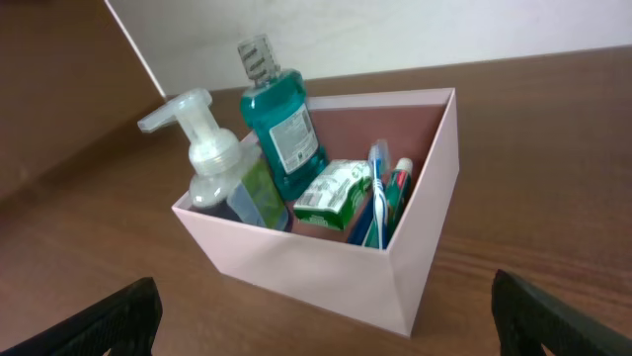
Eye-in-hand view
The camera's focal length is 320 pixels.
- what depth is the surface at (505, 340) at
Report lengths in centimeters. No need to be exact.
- 9 cm
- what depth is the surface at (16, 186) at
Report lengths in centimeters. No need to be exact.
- 74 cm
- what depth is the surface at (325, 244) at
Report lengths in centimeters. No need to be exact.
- 19 cm
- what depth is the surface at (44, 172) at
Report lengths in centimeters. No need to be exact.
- 77 cm
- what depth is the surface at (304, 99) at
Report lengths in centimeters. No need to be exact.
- 35 cm
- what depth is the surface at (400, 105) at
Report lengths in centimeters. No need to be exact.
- 32 cm
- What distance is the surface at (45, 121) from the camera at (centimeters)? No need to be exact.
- 77 cm
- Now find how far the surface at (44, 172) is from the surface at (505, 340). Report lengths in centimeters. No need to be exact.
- 98 cm
